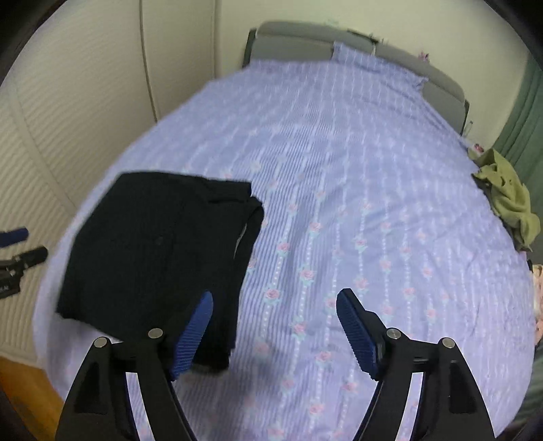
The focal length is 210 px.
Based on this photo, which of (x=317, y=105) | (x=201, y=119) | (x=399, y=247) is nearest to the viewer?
(x=399, y=247)

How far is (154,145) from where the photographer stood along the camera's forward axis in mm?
491

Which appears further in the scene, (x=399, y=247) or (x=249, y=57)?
(x=249, y=57)

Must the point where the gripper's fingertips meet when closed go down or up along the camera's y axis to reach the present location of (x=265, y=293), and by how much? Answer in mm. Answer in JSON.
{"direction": "down", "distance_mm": 55}

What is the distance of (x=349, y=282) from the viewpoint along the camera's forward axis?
321mm

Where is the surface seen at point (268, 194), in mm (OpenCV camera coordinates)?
(-11, -77, 402)

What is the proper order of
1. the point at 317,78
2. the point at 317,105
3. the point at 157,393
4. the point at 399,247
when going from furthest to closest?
1. the point at 317,78
2. the point at 317,105
3. the point at 399,247
4. the point at 157,393

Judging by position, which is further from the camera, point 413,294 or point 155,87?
point 155,87

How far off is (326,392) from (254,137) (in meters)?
0.565

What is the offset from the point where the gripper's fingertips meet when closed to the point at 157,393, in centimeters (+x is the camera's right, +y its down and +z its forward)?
(-3.7, 1.2, -8.7)

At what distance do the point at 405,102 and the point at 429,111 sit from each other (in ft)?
0.669

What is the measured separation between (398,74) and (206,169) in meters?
1.417

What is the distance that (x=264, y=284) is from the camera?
317mm

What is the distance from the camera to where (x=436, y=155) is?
625 mm

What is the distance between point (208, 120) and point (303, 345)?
64.3 centimetres

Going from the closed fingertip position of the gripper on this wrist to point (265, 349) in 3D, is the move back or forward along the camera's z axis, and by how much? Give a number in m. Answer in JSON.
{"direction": "forward", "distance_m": 0.135}

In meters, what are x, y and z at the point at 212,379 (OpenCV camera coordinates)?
(-0.086, 0.204, 0.231)

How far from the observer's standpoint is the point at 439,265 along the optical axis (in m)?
0.347

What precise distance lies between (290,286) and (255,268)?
0.063 meters

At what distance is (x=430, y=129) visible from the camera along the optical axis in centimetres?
80.7

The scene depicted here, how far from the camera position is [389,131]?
64.4cm

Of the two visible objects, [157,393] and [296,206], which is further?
[296,206]

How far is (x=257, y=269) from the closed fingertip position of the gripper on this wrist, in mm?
203

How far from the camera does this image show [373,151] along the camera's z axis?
53.0 cm

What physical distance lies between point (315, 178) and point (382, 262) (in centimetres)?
22.3

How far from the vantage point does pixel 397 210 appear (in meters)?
0.410

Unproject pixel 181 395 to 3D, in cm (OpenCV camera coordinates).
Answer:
(-13.2, 23.1, 20.8)
